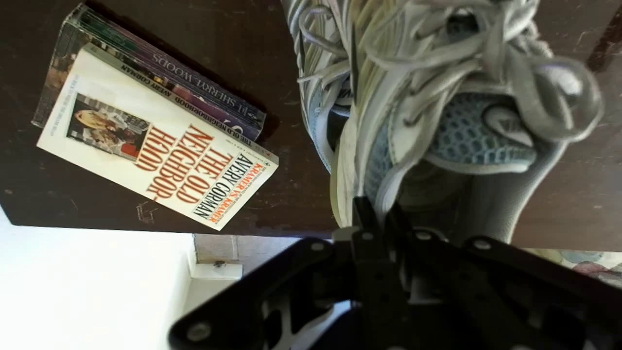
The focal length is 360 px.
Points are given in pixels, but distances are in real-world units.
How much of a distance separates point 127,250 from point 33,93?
0.793 m

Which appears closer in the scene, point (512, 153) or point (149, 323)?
point (512, 153)

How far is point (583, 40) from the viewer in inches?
12.78

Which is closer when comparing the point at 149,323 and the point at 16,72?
the point at 16,72

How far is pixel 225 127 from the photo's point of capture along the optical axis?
323 mm

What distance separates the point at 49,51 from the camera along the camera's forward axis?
30.7 cm

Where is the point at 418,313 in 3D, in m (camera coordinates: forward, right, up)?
(0.091, 0.027, -0.035)

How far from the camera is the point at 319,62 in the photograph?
0.252 metres

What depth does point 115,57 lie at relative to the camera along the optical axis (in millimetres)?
278

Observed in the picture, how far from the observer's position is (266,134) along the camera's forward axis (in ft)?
1.219

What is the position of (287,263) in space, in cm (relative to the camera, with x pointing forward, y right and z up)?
(11.1, -0.8, -2.7)

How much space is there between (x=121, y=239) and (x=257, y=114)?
32.62 inches

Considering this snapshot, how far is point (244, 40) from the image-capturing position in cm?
31.0

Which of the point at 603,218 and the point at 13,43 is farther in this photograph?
the point at 603,218

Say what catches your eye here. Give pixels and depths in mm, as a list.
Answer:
- white top book (160, 140): 314 mm

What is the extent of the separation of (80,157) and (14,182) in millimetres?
143

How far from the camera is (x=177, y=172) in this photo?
33.7cm

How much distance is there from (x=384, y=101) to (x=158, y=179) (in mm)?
261
